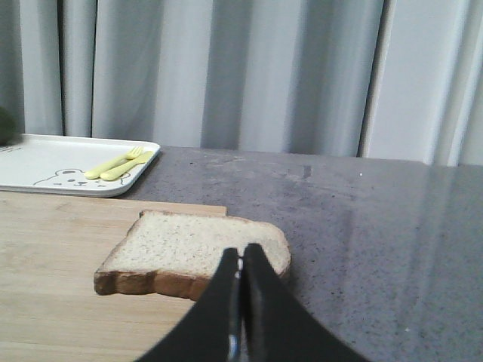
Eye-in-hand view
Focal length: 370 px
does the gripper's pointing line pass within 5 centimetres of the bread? No.
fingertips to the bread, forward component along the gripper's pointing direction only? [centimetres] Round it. About 15 centimetres.
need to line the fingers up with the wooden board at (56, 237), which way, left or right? Left.
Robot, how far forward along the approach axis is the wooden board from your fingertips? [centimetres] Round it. About 19 centimetres.
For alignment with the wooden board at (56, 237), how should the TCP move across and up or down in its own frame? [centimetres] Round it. 17 centimetres left, then 10 centimetres down.
